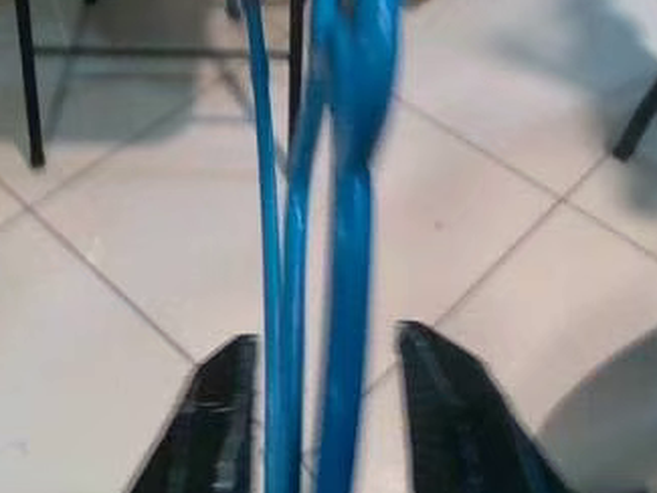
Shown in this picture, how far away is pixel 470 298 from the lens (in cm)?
106.0

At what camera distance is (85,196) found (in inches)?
42.80

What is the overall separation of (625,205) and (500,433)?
1.172m

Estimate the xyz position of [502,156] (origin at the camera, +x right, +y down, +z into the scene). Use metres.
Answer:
(0.251, -0.133, 1.223)

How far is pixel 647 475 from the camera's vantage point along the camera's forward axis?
55.0 centimetres

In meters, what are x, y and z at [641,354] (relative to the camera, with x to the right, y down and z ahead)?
(0.196, 0.068, 0.535)

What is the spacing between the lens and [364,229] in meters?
0.087

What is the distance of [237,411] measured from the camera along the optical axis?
0.294ft

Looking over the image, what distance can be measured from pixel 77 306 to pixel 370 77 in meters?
0.972

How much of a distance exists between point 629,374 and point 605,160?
0.758 meters

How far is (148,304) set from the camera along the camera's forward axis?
100.5 cm

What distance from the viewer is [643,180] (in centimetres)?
121.9

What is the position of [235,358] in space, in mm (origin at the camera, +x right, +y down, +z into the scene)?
(-12, 14, 100)

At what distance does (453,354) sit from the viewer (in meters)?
0.102

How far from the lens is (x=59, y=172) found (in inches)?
43.56
